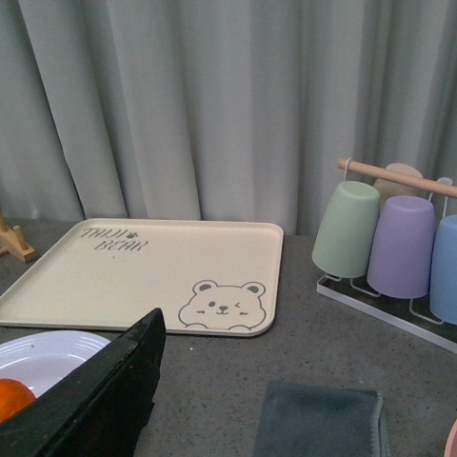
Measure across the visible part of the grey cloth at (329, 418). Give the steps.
True span ≈ 11.9 cm
Edge pixels: (260, 418), (384, 418)
Apparent span = 384 - 260 = 124 px
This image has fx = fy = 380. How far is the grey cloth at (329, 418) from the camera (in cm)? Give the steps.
Distance = focal length · true span / apparent span = 380 · 11.9 / 124 = 36.5 cm
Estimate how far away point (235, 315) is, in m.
0.501
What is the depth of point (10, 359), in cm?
41.1
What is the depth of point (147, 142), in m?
0.608
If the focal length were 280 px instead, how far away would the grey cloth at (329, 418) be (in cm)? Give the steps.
Distance = focal length · true span / apparent span = 280 · 11.9 / 124 = 26.9 cm
